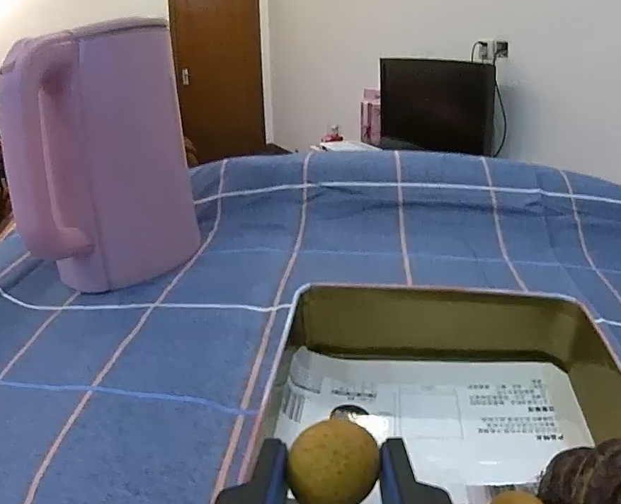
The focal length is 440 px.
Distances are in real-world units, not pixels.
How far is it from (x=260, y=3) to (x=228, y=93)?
1017mm

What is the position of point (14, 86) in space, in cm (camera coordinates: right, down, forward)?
(-18.1, -11.4, 21.0)

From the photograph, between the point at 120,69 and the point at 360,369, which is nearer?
the point at 360,369

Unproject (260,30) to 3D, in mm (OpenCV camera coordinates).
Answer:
(-523, -2292, 4009)

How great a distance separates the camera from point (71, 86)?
0.856 feet

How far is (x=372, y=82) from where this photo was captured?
8.199ft

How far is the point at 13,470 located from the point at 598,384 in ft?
0.939

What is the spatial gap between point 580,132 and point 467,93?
46.8cm

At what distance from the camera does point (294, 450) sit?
103 mm

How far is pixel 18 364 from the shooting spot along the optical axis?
0.767 ft

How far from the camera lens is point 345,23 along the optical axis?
8.629 feet

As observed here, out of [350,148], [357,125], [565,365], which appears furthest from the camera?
[357,125]

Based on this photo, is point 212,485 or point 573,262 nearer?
point 212,485

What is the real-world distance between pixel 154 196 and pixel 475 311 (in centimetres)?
25.6

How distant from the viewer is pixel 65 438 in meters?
0.176

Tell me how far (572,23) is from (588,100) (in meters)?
0.290

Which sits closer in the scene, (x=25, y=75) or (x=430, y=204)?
(x=25, y=75)

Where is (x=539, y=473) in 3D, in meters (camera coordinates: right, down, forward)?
(0.100, 0.091, 0.149)

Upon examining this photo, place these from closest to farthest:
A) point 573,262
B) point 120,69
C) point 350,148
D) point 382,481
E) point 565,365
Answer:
point 382,481 → point 565,365 → point 120,69 → point 573,262 → point 350,148

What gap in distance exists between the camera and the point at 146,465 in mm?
163

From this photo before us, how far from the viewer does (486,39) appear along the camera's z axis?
156.6cm

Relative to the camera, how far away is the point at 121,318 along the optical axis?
27.8cm

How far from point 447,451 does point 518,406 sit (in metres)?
0.050
